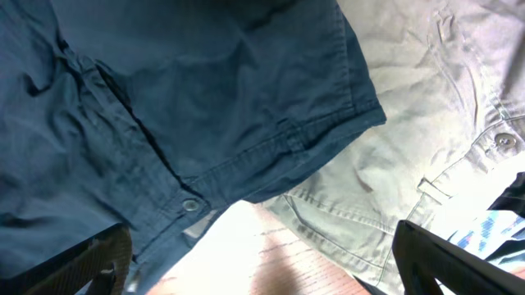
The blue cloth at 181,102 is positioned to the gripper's left.
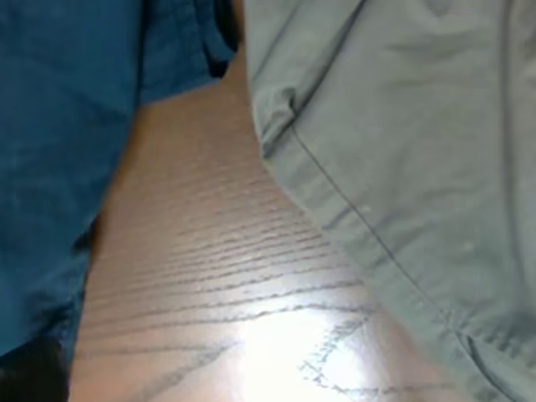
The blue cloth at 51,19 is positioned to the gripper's left.
